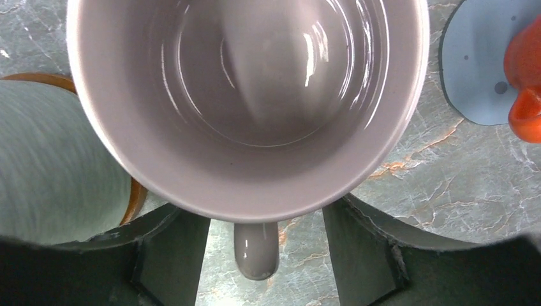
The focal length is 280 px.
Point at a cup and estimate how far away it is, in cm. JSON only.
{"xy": [247, 104], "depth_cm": 12.7}
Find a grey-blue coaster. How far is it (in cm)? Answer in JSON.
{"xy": [487, 21], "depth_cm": 14.7}
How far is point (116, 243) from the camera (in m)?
0.07
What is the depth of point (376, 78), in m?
0.09
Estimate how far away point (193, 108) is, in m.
0.12
